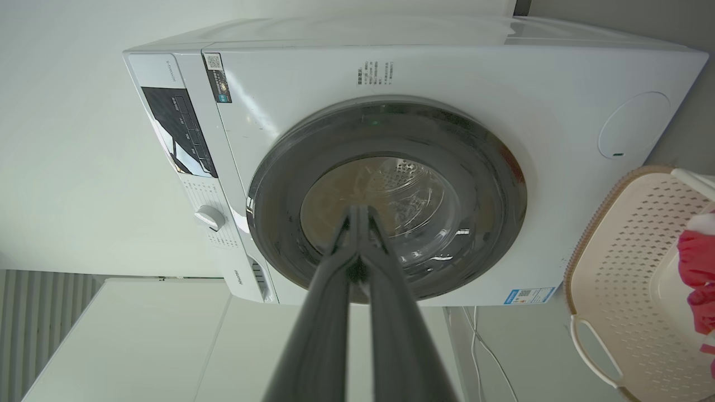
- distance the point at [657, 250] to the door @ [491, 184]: 304 millimetres
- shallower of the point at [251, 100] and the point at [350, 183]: The point at [251, 100]
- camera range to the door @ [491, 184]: 437 millimetres
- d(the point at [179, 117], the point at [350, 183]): 298 millimetres
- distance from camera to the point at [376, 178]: 526 millimetres
